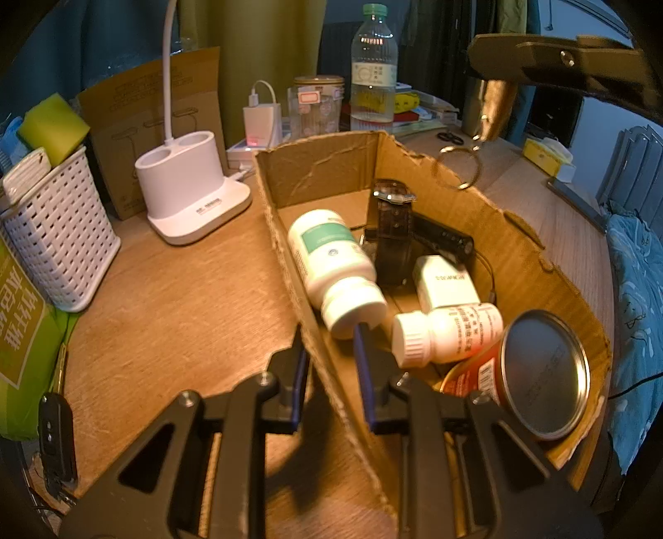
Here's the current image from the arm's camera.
### distance the red can @ (535, 369) and the spot @ (394, 232)
4.1 inches.

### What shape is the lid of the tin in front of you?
The tin's lid is round.

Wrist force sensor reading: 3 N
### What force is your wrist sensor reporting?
My wrist force sensor is reporting 3 N.

### Is pixel (403, 79) farther from the camera than the red can @ (535, 369), or is it the other way around?
Pixel (403, 79).

### What distance is pixel (472, 301) from the camera at?
5.4 inches.

### How far does the camera sit from the spot @ (394, 232)?
5.6 inches.

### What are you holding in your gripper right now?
I'm not holding anything; my gripper's jaws are open with no object gripped between them.

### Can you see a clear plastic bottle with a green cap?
Yes, a clear plastic bottle with a green cap is standing at the back of the table.

